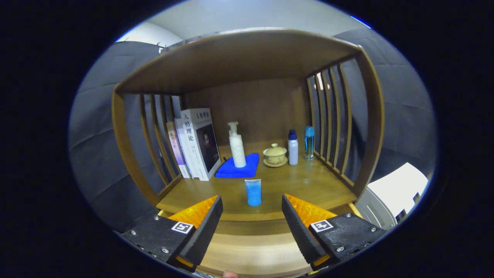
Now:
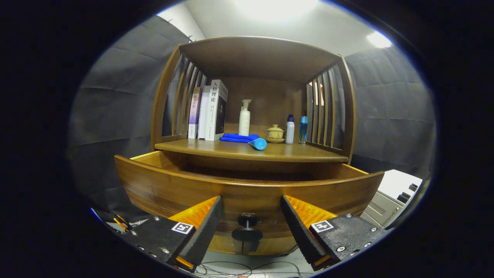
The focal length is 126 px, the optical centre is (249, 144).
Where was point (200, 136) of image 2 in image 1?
[194, 175]
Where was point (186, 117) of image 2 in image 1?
[173, 158]
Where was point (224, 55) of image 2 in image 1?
[179, 74]
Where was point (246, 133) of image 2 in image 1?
[242, 162]
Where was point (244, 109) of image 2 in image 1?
[233, 133]
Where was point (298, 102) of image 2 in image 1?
[299, 103]
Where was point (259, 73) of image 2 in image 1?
[241, 78]
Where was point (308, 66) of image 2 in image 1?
[308, 60]
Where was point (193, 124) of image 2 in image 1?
[183, 165]
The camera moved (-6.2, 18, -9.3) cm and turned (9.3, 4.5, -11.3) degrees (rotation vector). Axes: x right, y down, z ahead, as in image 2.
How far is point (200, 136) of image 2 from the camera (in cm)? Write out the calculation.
Match in image 1: (194, 175)
Lens distortion: too large to triangulate
Estimated depth ≈ 45.5 cm
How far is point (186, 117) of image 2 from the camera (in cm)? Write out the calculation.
Match in image 1: (173, 158)
Lens distortion: too large to triangulate
Estimated depth ≈ 44.2 cm
